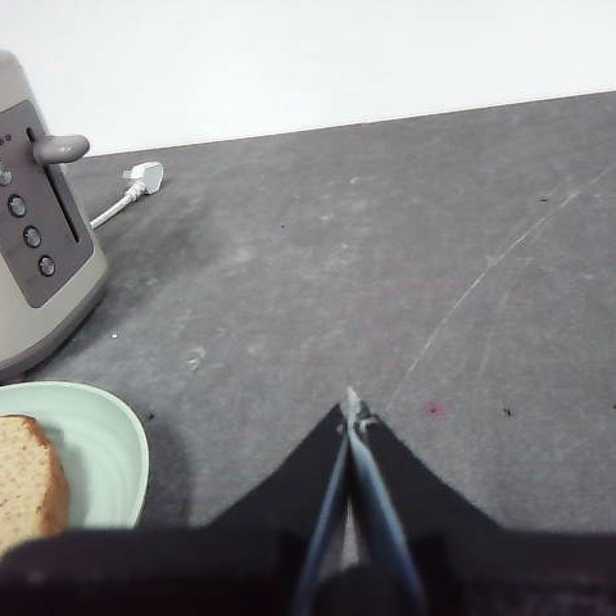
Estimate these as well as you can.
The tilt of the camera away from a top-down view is 58°.
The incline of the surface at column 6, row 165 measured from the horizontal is 90°.
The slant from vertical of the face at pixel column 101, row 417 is 36°.
